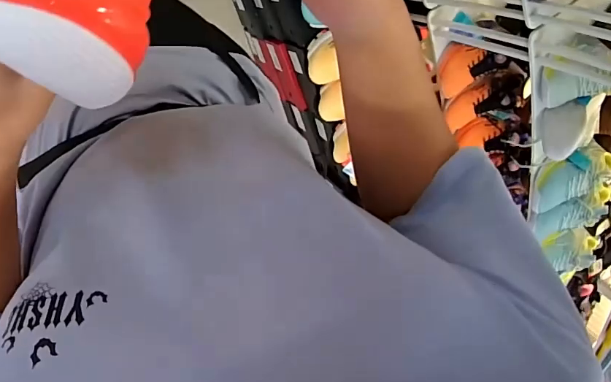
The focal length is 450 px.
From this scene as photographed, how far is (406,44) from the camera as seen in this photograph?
24.9 cm

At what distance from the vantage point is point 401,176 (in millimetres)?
339

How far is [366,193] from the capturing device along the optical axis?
0.361 metres

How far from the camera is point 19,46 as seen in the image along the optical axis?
0.131 metres

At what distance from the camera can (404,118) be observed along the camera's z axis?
0.302 m

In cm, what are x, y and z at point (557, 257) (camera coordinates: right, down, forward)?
(73.7, 22.3, 114.4)

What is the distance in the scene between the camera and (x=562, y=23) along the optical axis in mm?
822

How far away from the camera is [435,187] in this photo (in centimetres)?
33.6

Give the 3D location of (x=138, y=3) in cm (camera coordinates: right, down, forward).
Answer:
(-6.4, -7.3, 15.6)

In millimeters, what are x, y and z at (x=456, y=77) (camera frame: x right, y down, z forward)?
(418, -276, 1144)

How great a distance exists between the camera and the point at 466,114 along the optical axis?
1204mm

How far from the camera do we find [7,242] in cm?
27.5
